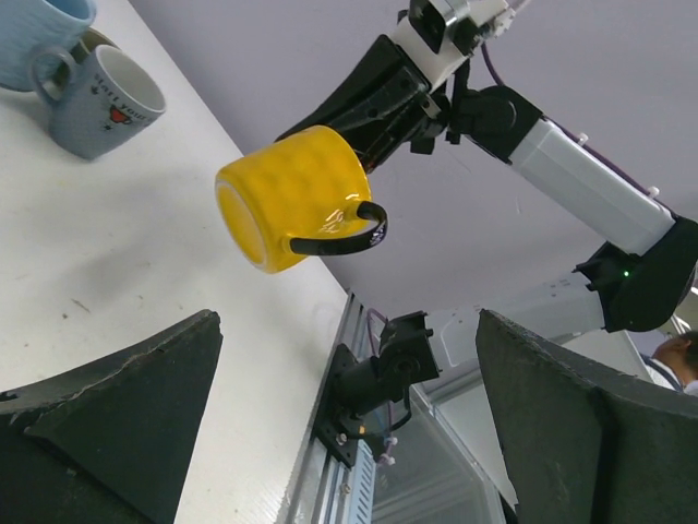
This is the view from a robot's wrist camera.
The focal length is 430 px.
what's the x/y/z offset of the yellow mug from the fingertips in millimeters? camera axes: x right, y down, z forward
[-35, -61, 127]

How far is the light blue cup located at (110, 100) from the closed-fingertip point along each camera axis (x right, y down, z forward)? Report x, y, z in millimeters, measured from the fingertips.
[-197, -154, 200]

